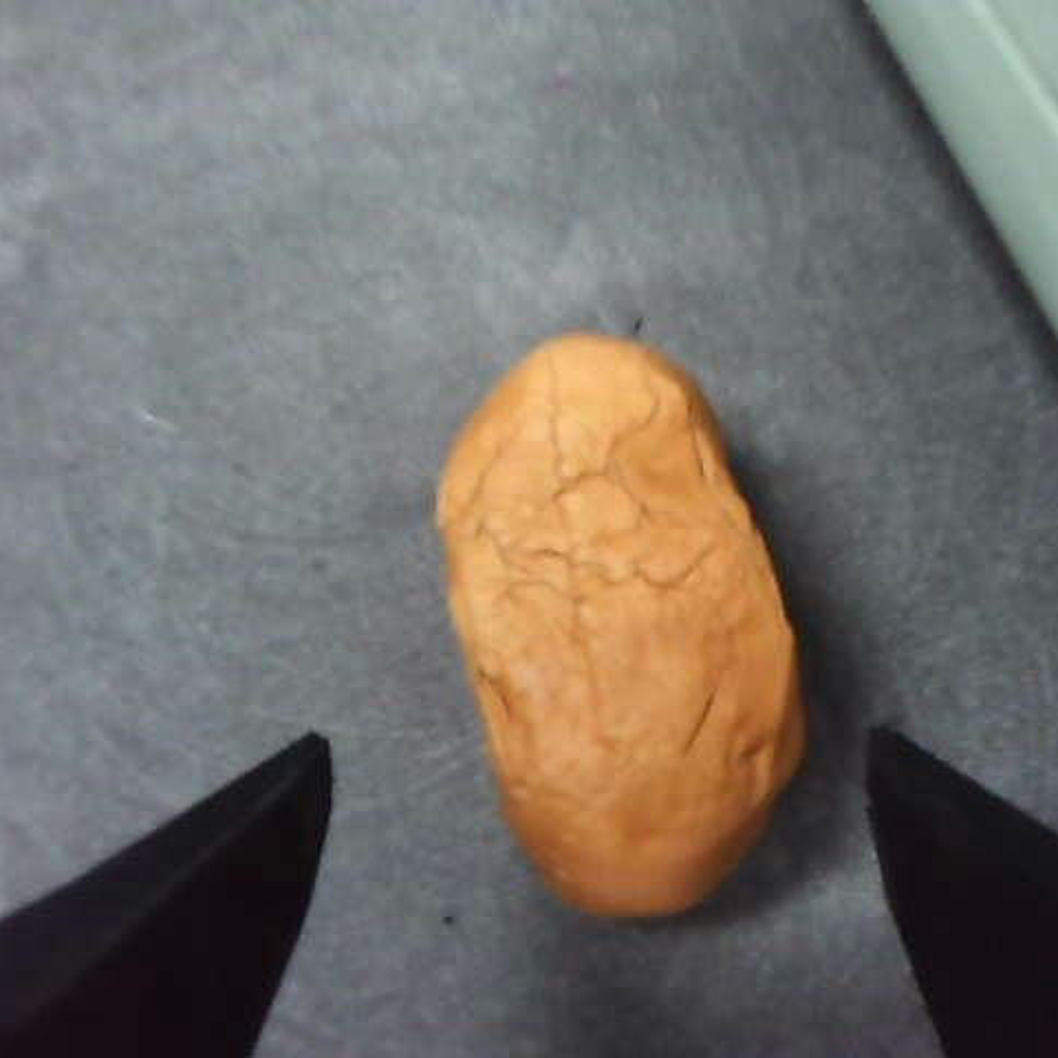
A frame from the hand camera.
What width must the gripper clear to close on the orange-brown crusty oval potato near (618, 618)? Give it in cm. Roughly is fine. 5
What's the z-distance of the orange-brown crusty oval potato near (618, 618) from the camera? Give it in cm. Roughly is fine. 14
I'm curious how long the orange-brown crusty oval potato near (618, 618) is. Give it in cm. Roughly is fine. 9
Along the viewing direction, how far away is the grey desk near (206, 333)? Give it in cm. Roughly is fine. 21
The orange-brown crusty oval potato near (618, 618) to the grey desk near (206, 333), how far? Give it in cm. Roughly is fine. 12
